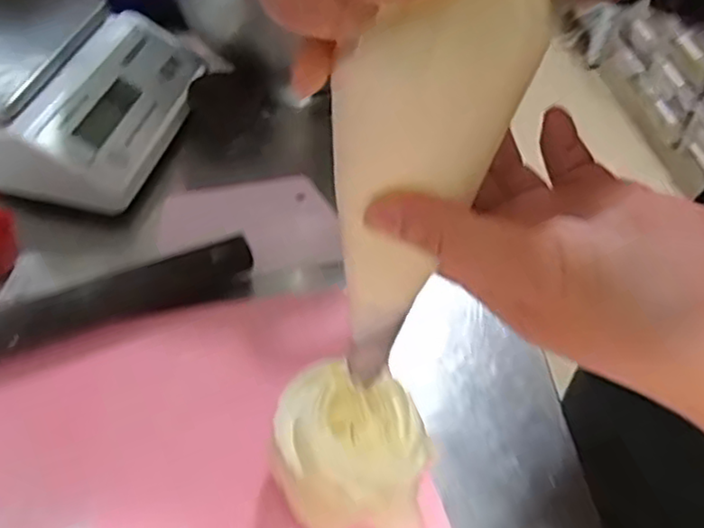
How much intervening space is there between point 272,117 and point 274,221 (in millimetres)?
143

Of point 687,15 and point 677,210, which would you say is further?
point 687,15

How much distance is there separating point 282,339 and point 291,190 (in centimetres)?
14.1

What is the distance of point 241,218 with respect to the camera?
0.461 m

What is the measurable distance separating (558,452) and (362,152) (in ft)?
0.739

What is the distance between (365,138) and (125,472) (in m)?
0.220

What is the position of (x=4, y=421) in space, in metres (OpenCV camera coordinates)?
(-0.183, 0.083, 0.345)

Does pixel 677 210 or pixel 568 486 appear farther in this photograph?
pixel 568 486

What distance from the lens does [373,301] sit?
249 mm

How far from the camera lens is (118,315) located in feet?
1.279

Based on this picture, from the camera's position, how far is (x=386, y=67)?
19.9cm

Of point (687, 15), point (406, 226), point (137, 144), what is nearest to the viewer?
point (406, 226)

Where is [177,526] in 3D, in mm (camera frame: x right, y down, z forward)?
(-82, 122, 315)

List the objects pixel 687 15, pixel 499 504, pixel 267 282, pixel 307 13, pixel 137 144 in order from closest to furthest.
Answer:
1. pixel 307 13
2. pixel 687 15
3. pixel 499 504
4. pixel 267 282
5. pixel 137 144

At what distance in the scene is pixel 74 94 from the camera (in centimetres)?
46.8

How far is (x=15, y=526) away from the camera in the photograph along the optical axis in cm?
31.1

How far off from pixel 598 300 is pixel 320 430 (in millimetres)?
150

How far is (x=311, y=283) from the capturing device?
435 millimetres

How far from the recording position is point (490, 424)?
375 mm

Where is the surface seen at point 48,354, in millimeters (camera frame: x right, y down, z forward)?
(-173, 52, 371)

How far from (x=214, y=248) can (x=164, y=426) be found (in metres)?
0.117

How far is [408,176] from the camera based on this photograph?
0.218 metres

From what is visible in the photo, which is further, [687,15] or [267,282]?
[267,282]
